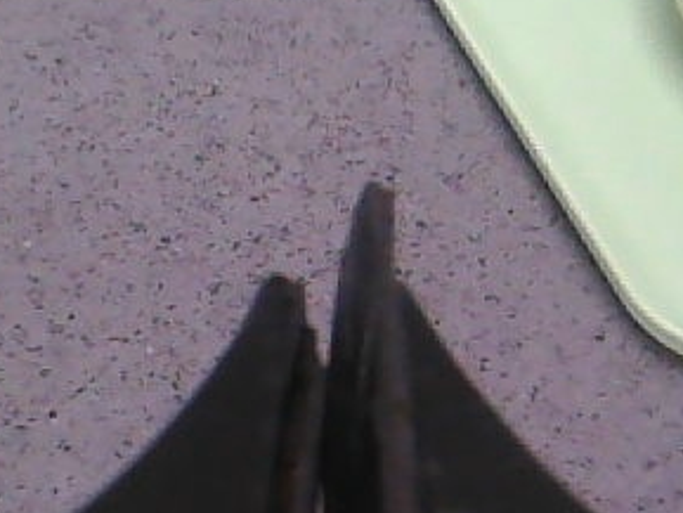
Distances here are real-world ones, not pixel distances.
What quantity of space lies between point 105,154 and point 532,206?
0.140m

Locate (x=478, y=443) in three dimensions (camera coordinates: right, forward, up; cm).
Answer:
(1.0, 8.9, -1.4)

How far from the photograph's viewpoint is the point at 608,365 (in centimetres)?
32.5

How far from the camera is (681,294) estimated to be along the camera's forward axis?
0.340m

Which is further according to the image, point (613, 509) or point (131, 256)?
point (131, 256)

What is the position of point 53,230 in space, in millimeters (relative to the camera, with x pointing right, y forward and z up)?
(-88, 357, 8)

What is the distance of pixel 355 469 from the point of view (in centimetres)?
10.1

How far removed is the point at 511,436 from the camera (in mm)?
91

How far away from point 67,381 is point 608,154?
18.5cm

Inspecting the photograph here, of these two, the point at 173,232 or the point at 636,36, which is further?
the point at 636,36

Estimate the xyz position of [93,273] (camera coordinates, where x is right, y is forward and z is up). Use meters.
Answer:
(-0.073, 0.346, -0.005)

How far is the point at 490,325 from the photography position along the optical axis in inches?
13.15

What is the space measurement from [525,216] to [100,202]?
0.134 m

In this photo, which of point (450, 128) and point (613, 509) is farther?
point (450, 128)

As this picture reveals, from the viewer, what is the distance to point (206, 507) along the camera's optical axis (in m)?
0.079

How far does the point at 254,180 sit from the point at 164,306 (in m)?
0.057

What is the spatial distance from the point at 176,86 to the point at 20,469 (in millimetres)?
155

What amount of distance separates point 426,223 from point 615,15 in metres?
0.135

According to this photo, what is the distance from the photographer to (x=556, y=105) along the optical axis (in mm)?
397

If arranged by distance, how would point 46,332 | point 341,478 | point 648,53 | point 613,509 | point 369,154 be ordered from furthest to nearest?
1. point 648,53
2. point 369,154
3. point 46,332
4. point 613,509
5. point 341,478

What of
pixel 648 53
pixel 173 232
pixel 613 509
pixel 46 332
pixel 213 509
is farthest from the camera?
pixel 648 53

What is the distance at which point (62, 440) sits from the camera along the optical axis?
0.306 meters

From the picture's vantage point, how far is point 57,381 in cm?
31.9
